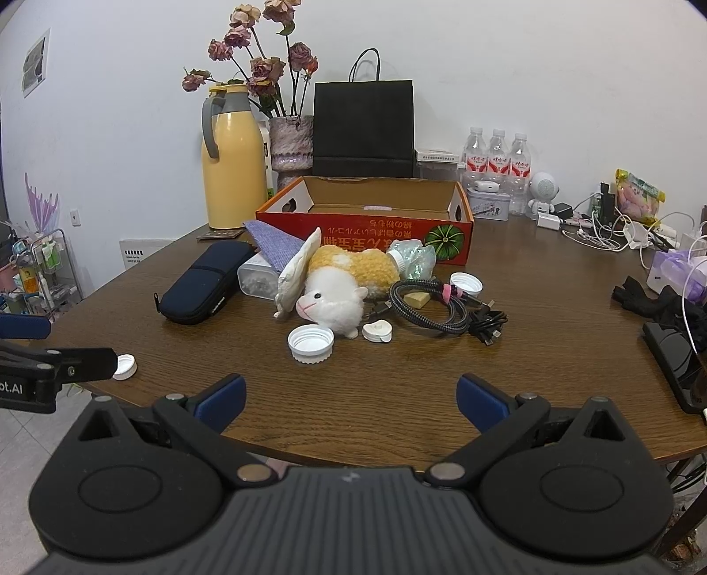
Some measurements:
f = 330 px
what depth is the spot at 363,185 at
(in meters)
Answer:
0.652
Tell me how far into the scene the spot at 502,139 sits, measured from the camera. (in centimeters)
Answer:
73.1
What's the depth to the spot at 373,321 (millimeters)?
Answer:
338
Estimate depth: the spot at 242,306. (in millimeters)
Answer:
371
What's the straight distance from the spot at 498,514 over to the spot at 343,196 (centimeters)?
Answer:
67.8
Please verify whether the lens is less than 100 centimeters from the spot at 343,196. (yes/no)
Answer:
yes
